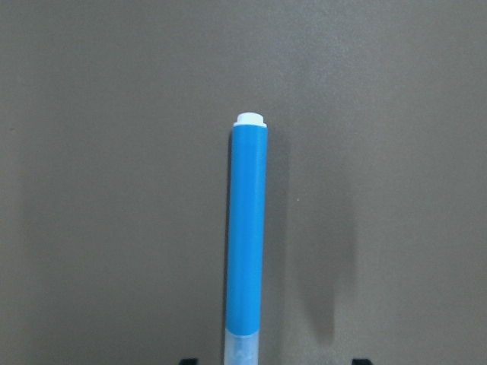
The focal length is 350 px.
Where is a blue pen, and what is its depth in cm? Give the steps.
Position in the image: (249, 134)
Edges: (228, 238), (263, 239)
Apparent size = sqrt((263 - 228)^2 + (239 - 238)^2) = 35 px
True size ≈ 1.5 cm
Depth = focal length * true size / apparent size = 350 * 1.5 / 35 = 15.0 cm
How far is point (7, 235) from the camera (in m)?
0.164
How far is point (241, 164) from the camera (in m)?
0.155
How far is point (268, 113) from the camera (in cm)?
16.8
